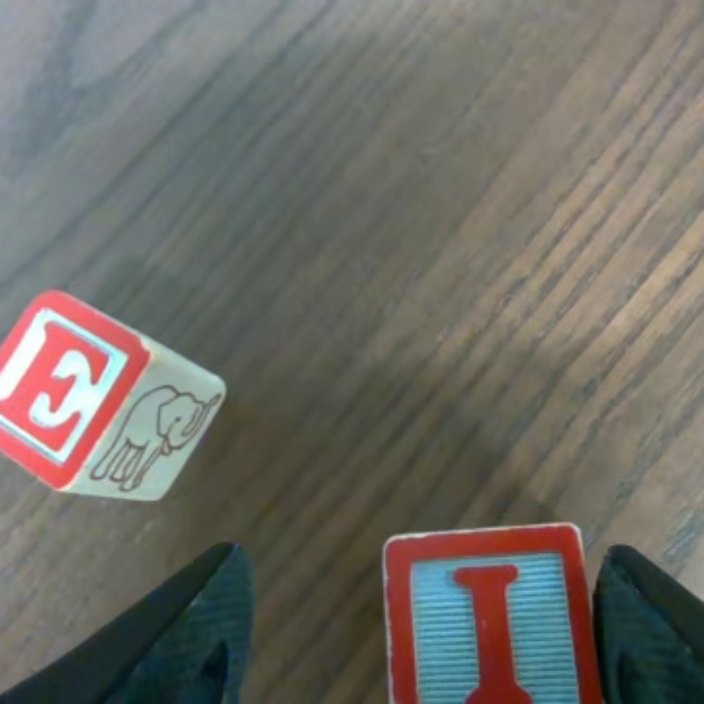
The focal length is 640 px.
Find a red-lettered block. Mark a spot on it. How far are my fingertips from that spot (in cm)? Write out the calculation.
Where the fingertips would meet: pixel (410, 578), depth ≈ 9.5 cm
Red-lettered block: pixel (88, 401), depth ≈ 10.7 cm
Ahead = object depth - fingertip depth = 10.7 - 9.5 = 1.2 cm
Right of the fingertips ≈ -5.5 cm
Down from the fingertips ≈ -2.6 cm
Distance = √(ahead² + right² + down²) = √(1.2² + (-5.5)² + (-2.6)²) = 6.2 cm
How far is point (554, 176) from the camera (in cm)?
14.3
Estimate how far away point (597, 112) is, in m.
0.145
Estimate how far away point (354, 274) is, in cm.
14.4
